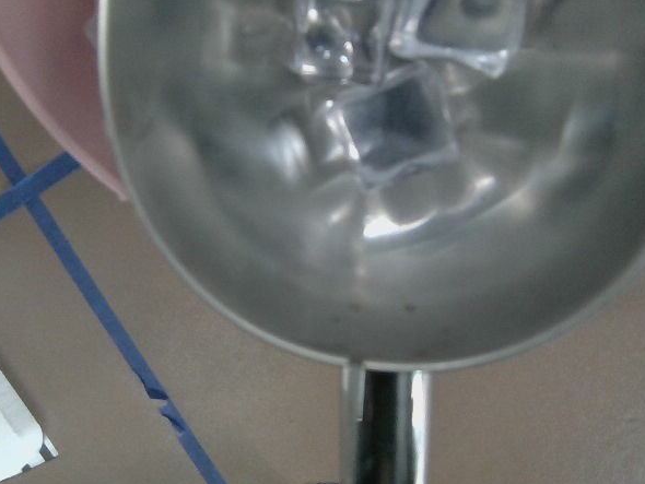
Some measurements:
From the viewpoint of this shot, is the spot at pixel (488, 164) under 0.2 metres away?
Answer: yes
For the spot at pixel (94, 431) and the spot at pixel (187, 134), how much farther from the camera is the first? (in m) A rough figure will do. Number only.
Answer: 0.18
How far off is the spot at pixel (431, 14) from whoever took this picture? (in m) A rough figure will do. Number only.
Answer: 0.10
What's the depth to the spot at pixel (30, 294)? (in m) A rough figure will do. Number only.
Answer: 0.26
